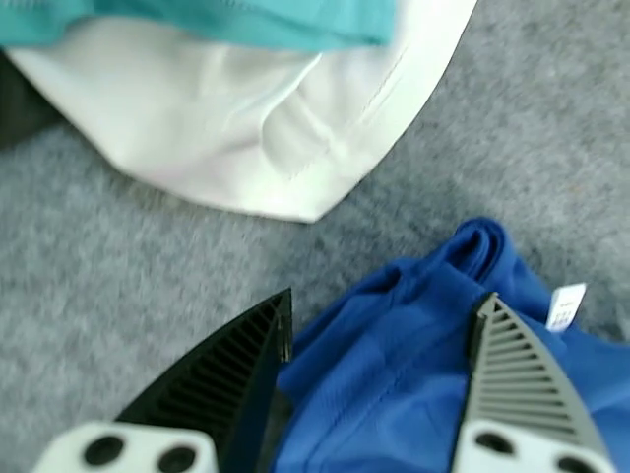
What is the depth value of the spot at pixel 516,296? Answer in centimeters. Roughly is fine. Just the number.
15
How far do you reckon the spot at pixel 148,145 is from the spot at pixel 532,443? Answer in centimeters. Roughly is fine. Just the number.
12
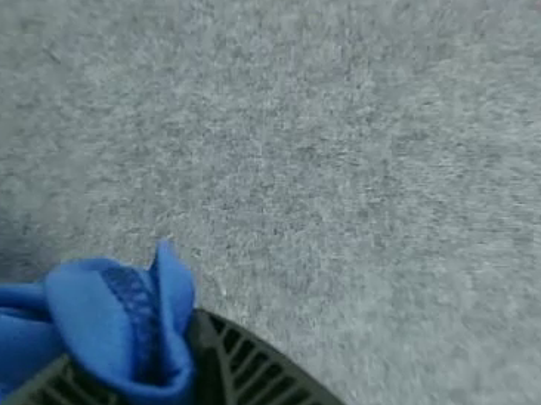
What is the depth value of the spot at pixel 223,287? Answer in centimeters. Roughly is fine. Just the number.
36
How far do you reckon the spot at pixel 478,346 is from the spot at pixel 121,167? Answer in centimeters. Roughly is fine. Just the number.
22
